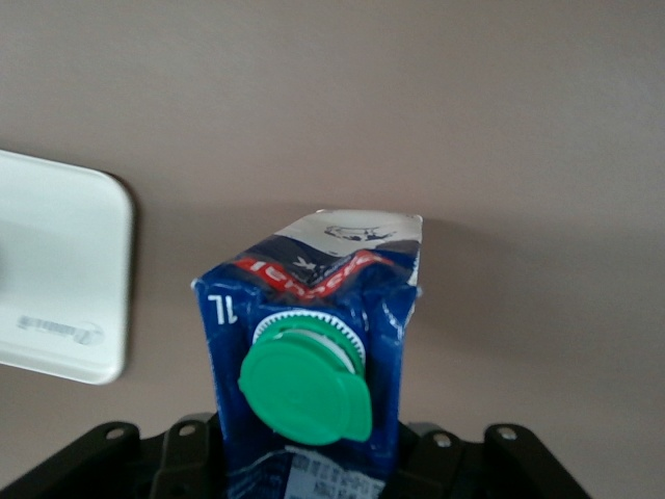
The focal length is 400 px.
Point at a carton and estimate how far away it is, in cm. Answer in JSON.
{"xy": [311, 301], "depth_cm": 9.3}
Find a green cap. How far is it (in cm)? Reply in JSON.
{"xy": [307, 389], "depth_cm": 8.8}
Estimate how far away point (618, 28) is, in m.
0.29
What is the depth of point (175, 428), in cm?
11.2
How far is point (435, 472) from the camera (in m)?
0.10
